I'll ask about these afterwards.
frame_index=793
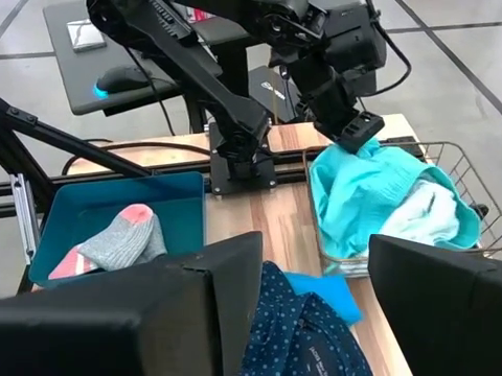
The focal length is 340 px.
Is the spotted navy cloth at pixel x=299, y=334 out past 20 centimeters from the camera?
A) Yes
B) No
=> A
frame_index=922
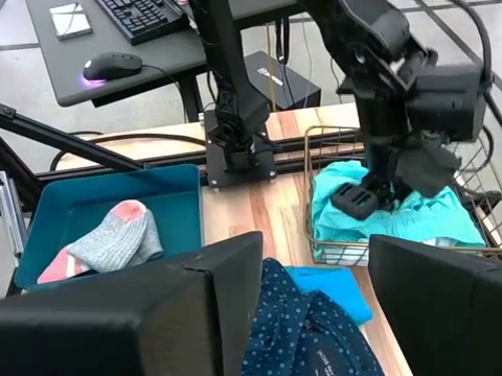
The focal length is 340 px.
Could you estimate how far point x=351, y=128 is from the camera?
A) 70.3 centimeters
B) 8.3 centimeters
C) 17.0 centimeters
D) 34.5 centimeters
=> A
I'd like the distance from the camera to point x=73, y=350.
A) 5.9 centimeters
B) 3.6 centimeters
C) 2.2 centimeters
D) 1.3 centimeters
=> B
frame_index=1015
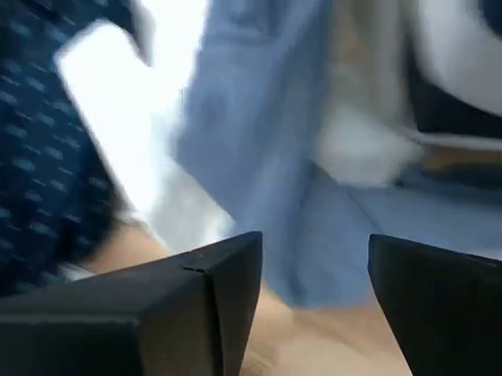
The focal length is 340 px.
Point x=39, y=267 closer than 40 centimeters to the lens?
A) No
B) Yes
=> B
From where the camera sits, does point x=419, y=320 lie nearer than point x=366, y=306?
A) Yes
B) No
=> A
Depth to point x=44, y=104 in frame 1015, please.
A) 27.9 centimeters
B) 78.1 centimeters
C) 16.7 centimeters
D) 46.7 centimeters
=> C
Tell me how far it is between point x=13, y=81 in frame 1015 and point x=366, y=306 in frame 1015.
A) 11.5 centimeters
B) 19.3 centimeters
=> B
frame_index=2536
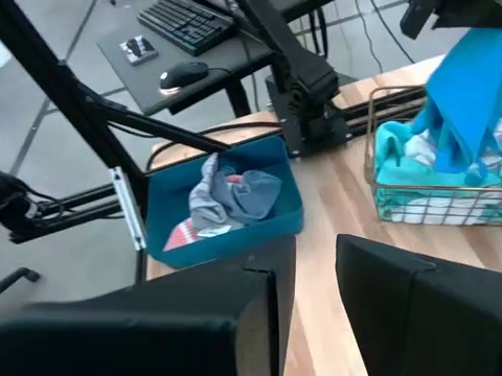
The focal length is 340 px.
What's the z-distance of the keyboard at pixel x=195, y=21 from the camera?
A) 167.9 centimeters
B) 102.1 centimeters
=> B
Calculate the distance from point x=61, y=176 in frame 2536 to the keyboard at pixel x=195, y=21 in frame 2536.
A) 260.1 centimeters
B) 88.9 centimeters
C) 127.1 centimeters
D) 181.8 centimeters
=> D
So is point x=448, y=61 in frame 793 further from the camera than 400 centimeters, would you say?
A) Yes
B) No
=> B
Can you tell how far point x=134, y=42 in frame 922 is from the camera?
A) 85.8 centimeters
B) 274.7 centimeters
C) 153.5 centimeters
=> A
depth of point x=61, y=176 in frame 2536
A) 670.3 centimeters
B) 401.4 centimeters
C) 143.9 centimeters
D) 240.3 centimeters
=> D
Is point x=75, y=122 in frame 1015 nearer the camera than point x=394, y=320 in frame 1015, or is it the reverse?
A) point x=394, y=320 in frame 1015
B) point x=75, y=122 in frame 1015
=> A
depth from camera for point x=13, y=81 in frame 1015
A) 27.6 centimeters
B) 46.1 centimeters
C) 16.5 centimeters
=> C
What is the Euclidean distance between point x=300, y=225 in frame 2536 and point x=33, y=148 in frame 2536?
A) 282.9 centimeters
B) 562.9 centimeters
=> A
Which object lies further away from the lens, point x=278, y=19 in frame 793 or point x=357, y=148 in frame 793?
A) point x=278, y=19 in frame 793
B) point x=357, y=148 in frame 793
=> B
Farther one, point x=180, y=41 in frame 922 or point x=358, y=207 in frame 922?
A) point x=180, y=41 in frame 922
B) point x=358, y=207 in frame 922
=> A
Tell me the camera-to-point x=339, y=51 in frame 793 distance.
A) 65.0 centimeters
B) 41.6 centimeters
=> B
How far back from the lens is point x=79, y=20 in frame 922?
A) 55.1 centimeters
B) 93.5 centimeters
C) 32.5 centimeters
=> B
